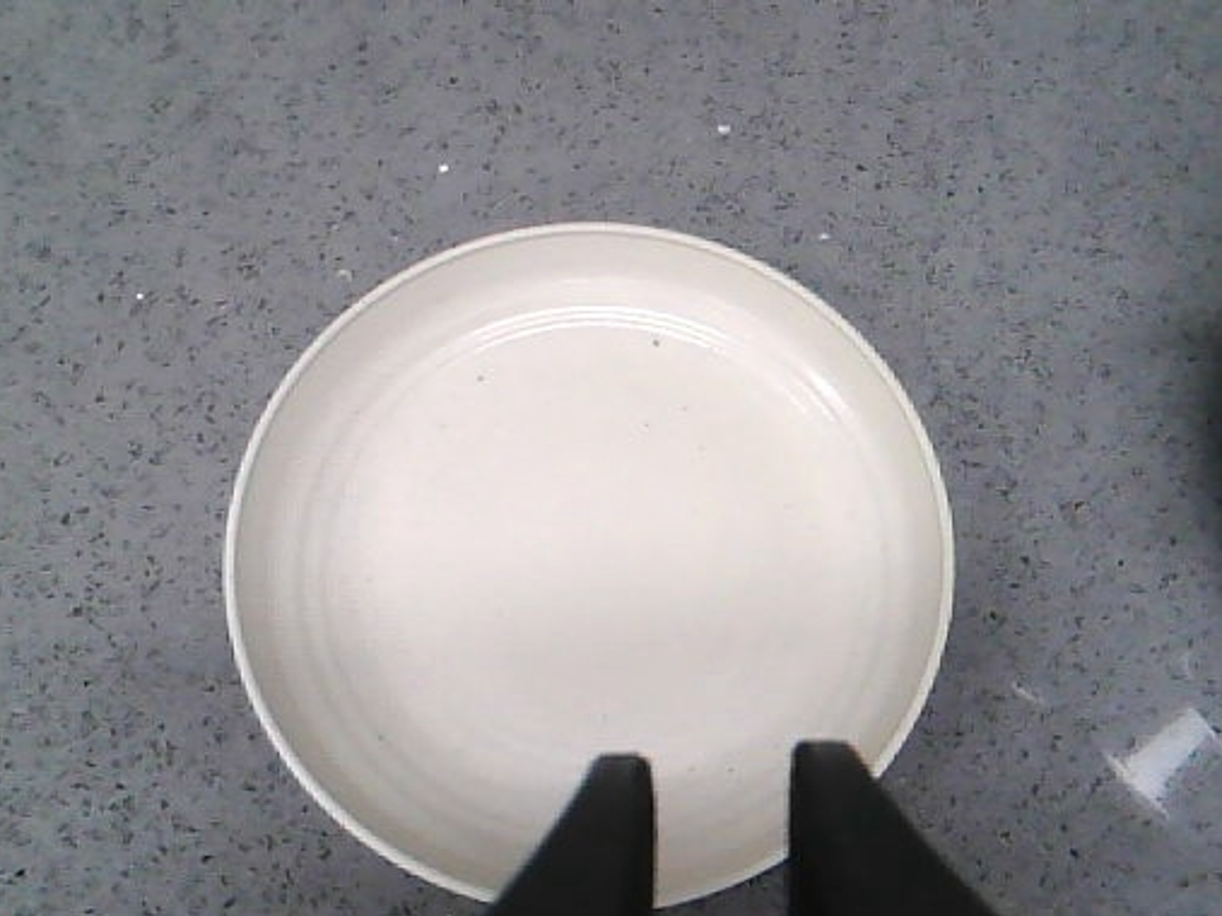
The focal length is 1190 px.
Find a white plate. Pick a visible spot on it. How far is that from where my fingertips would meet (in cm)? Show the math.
Where the fingertips would meet: at (721, 826), depth ≈ 12.0 cm
White plate: at (586, 495), depth ≈ 35.5 cm
Forward = object depth − fingertip depth = 35.5 − 12.0 = 23.5 cm
Right of the fingertips ≈ -4.0 cm
Down from the fingertips ≈ -4.0 cm
Straight-line distance = √(forward² + right² + down²) = √(23.5² + (-4.0)² + (-4.0)²) = 24.2 cm
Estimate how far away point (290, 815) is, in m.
0.325
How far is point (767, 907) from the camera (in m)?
0.325
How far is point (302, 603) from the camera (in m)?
0.330
